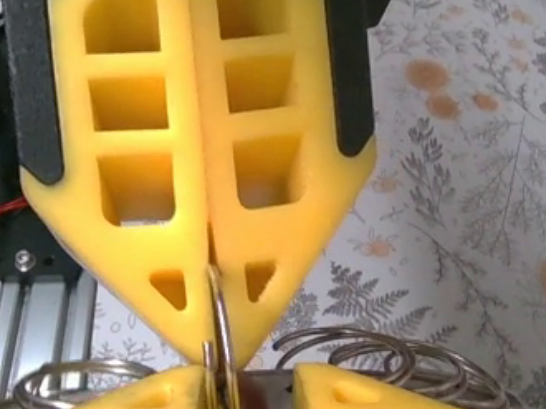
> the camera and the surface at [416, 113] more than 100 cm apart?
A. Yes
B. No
B
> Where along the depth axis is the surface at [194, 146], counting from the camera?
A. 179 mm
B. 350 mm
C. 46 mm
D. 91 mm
D
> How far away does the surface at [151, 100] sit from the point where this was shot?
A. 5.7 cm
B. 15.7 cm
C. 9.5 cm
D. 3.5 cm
C
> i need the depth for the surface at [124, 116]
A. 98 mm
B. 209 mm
A
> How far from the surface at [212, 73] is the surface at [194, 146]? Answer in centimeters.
1.1 cm
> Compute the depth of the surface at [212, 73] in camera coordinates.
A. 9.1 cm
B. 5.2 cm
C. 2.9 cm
A
